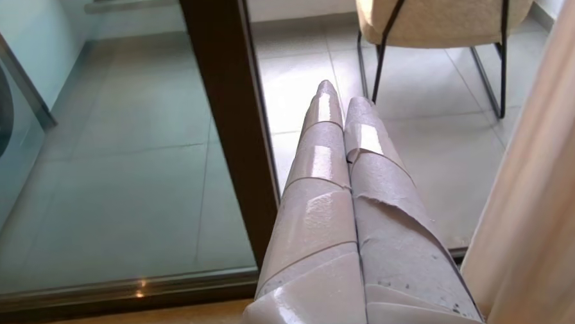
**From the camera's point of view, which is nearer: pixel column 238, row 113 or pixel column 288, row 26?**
Should be pixel column 238, row 113.

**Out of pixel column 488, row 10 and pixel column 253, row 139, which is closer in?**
pixel column 253, row 139

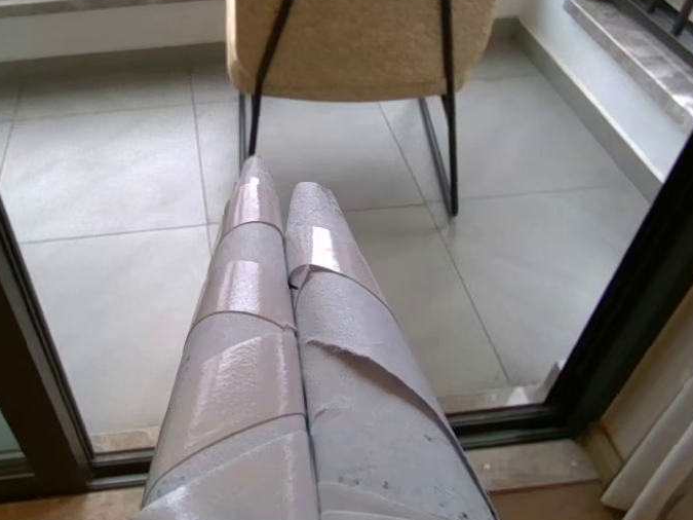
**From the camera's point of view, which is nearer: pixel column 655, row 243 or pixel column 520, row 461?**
Should be pixel column 655, row 243.

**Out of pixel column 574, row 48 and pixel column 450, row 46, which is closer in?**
pixel column 450, row 46

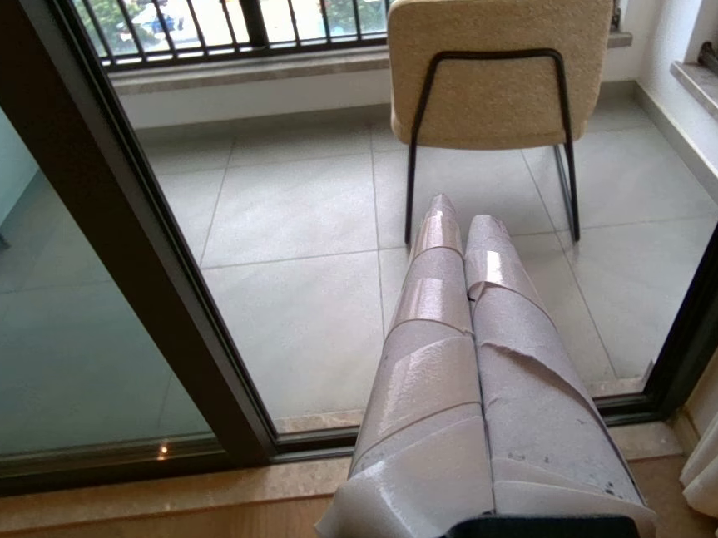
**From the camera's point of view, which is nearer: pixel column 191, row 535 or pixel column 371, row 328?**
Should be pixel column 191, row 535.

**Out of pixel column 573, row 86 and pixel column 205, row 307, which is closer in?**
pixel column 205, row 307

